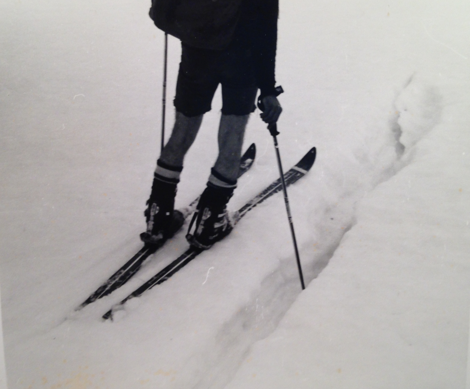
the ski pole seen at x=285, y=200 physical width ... 0.02 m
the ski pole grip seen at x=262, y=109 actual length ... 0.22 m
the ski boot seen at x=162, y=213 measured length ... 0.30 m
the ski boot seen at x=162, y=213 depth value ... 2.26 m
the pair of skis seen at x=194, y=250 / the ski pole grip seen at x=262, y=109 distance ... 0.74 m
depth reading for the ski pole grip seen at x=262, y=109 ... 2.16 m
